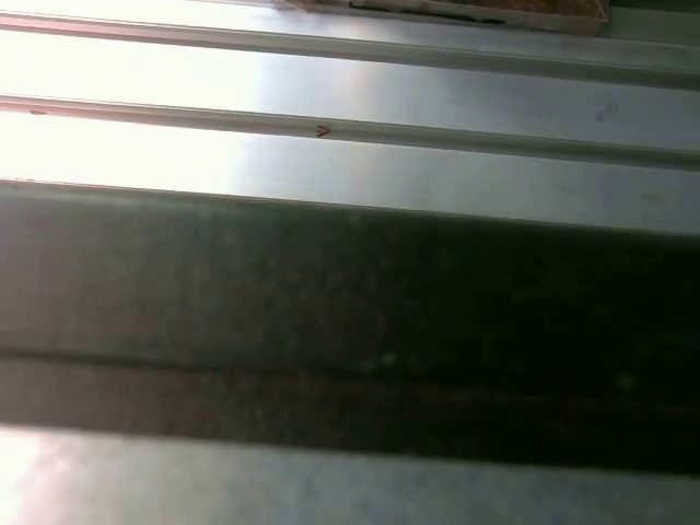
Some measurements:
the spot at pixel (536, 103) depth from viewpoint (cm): 20
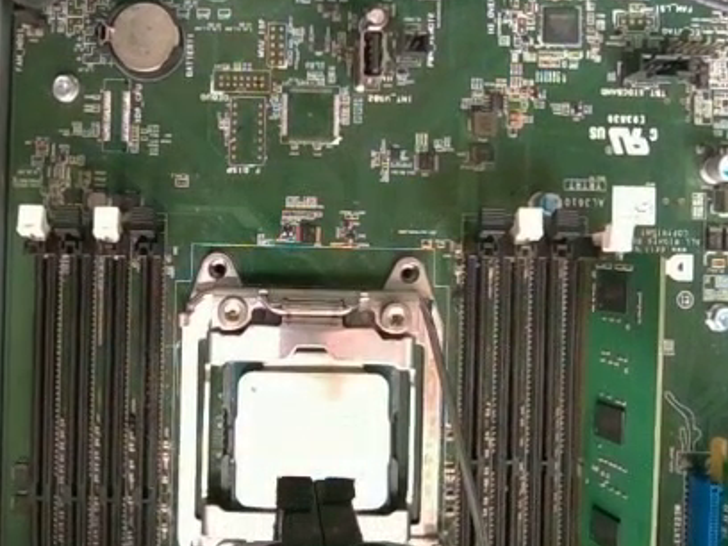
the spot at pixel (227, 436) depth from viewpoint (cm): 20
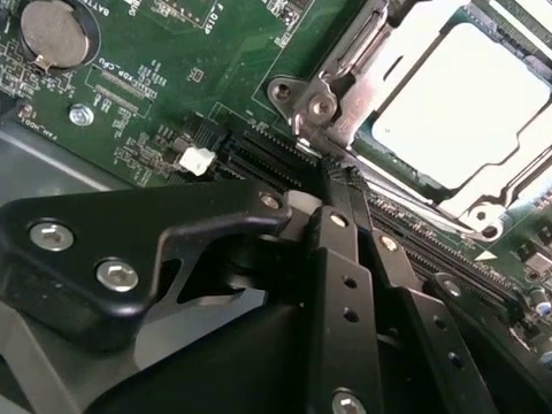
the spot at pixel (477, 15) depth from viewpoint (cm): 13
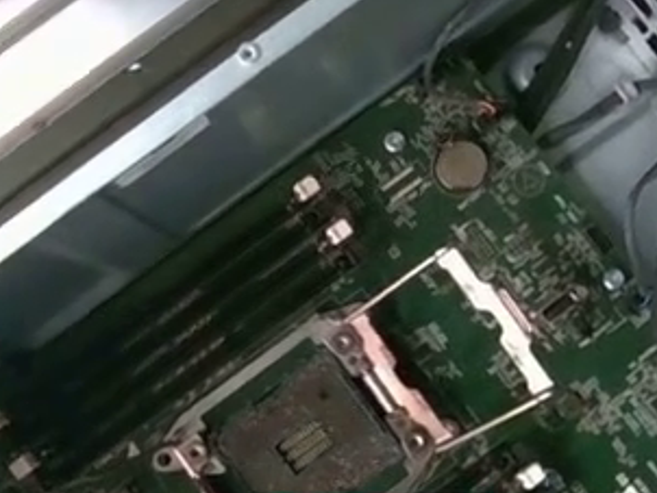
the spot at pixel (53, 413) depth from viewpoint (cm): 33
